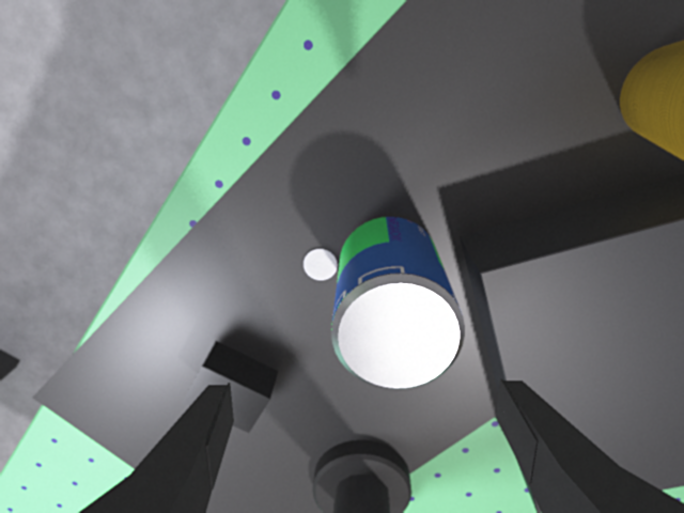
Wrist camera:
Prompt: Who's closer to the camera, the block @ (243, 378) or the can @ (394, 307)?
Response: the can

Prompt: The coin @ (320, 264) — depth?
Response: 363 millimeters

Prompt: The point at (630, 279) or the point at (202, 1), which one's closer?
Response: the point at (630, 279)

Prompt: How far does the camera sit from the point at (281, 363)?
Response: 401 millimeters

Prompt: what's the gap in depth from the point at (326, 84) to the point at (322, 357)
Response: 80 millimeters

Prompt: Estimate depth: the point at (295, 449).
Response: 436 millimeters

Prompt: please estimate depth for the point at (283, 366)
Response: 402 millimeters

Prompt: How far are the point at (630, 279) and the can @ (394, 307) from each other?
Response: 150 millimeters

